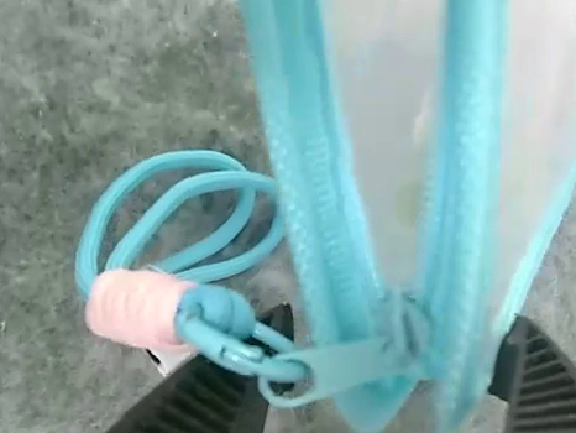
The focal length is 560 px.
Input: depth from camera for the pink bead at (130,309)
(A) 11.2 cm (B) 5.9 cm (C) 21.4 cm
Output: (A)
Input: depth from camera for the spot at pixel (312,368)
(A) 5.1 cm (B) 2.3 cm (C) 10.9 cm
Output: (C)
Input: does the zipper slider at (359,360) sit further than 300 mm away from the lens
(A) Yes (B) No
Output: (B)
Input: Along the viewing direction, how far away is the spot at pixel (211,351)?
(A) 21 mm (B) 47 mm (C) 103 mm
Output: (C)
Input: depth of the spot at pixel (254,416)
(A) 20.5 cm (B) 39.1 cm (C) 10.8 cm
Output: (C)
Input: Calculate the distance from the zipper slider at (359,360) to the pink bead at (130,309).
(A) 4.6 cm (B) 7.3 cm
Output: (A)
